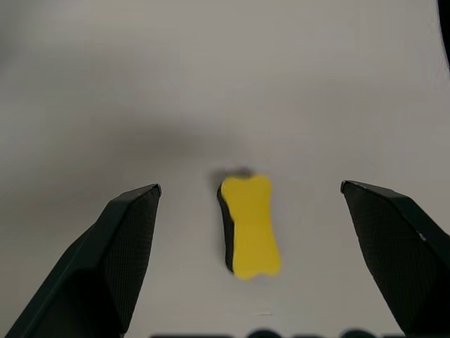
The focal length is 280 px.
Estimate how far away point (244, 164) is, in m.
0.212
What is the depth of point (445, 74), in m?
0.288
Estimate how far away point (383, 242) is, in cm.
7.7
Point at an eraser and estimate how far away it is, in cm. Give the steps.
Position in the image: (250, 226)
Edge pixels: (242, 177), (254, 276)
Size in pixels = sqrt((254 - 242)**2 + (276 - 177)**2) = 100 px
Actual size ~ 6.6 cm
Depth = focal length * actual size / size in pixels = 280 * 6.6 / 100 = 18.5 cm
